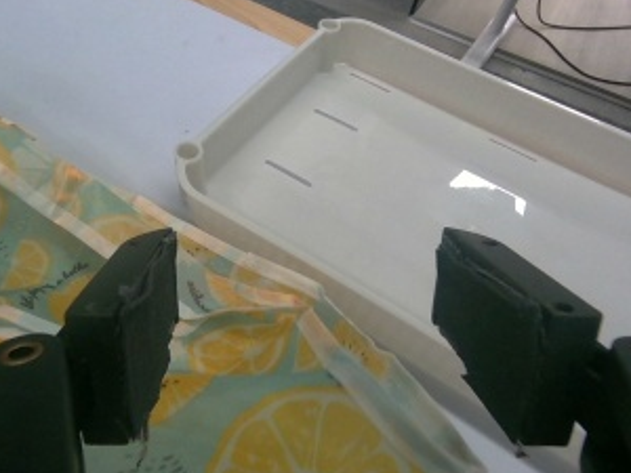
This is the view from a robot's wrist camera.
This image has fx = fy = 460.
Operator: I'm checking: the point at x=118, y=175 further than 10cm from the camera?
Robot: Yes
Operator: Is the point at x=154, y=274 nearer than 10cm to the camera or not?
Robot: Yes
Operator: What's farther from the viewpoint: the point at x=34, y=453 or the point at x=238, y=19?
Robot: The point at x=238, y=19
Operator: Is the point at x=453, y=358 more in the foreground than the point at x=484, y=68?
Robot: Yes
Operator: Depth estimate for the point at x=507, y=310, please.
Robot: Roughly 8.0cm
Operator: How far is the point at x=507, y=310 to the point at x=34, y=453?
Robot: Roughly 7.1cm
